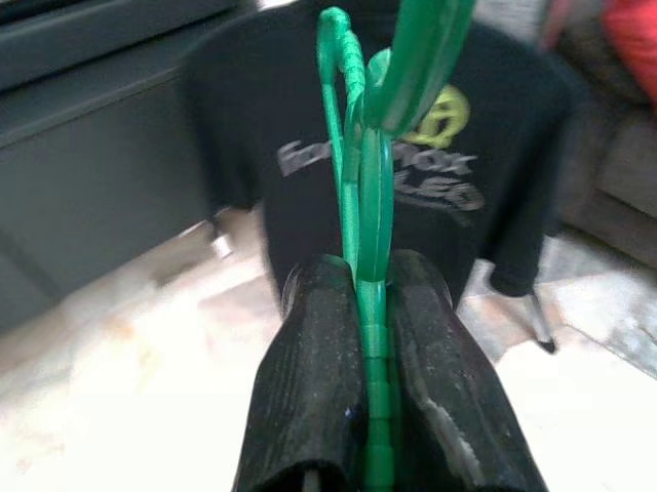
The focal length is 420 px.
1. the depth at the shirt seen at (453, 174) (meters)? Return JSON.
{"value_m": 0.421}
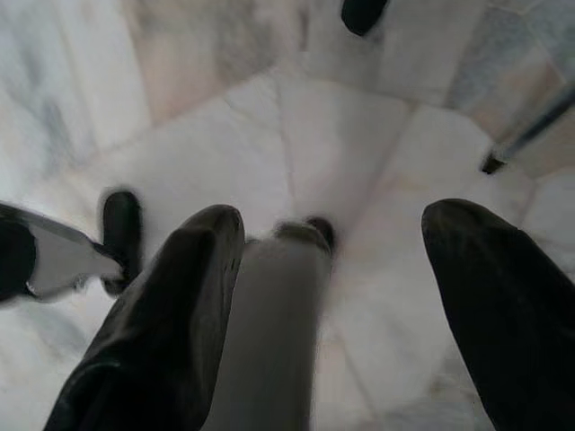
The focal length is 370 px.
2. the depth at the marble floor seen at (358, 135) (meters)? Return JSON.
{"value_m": 0.604}
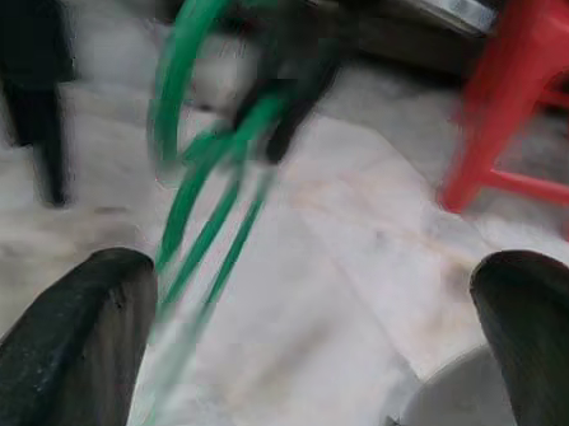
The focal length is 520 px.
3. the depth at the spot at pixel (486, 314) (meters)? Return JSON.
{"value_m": 0.099}
